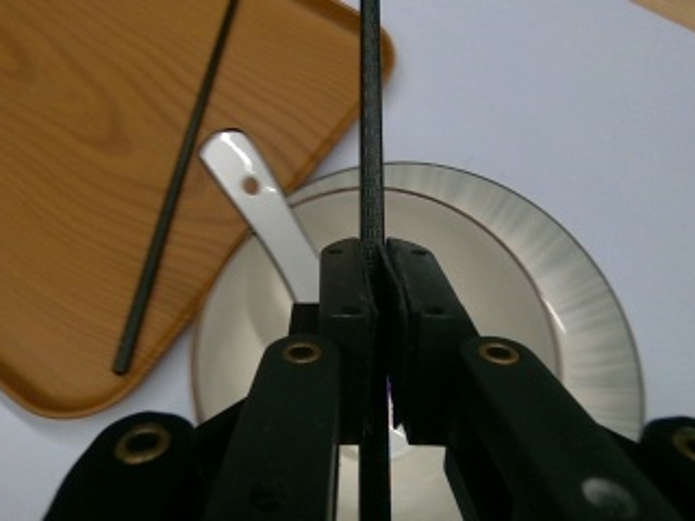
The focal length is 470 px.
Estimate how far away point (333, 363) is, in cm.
7.0
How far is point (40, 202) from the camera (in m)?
0.23
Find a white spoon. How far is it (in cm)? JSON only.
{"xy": [231, 157], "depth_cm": 15.3}
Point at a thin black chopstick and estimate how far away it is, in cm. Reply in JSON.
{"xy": [161, 233], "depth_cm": 23.1}
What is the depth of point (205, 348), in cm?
14.6
